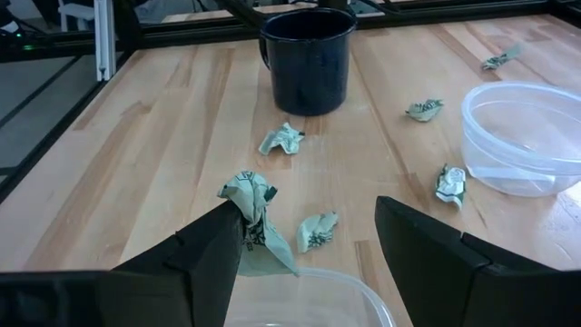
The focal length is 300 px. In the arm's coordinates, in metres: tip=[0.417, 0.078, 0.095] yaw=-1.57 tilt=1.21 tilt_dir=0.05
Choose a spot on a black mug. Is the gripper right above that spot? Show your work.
Black mug: at (305, 33)
Going straight down, the gripper lands at: (329, 325)
Offset right in the picture ≈ 0.005 m (measured parallel to the ground, though from here the point appears left of the landing spot)
Offset up in the picture ≈ 0.292 m
Picture right, in the arm's axes = (cos(yaw), sin(yaw)) = (cos(-1.57), sin(-1.57)) = (0.001, -1.000)
Picture up, in the arm's axes = (-sin(yaw), cos(yaw)) = (1.000, 0.001)
Move = offset right * picture right + offset up * picture up = 0.005 * (0.001, -1.000) + 0.292 * (1.000, 0.001) = (0.292, -0.005) m
New position = tip + move = (0.417, 0.078) + (0.292, -0.005) = (0.709, 0.073) m
Distance to move = sqrt(0.292^2 + (-0.005)^2) = 0.292 m
Lined up (within 0.02 m)? 0.292 >= 0.02, so no
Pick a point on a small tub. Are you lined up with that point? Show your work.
Small tub: at (521, 114)
Going straight down, the gripper lands at: (329, 325)
Offset right in the picture ≈ 0.197 m
Offset up in the picture ≈ 0.165 m
Picture right, in the arm's axes = (cos(yaw), sin(yaw)) = (cos(-1.57), sin(-1.57)) = (0.001, -1.000)
Picture up, in the arm's axes = (-sin(yaw), cos(yaw)) = (1.000, 0.001)
Move = offset right * picture right + offset up * picture up = 0.197 * (0.001, -1.000) + 0.165 * (1.000, 0.001) = (0.165, -0.197) m
New position = tip + move = (0.417, 0.078) + (0.165, -0.197) = (0.582, -0.119) m
Distance to move = sqrt(0.165^2 + (-0.197)^2) = 0.257 m
Lined up (within 0.02 m)? 0.257 >= 0.02, so no
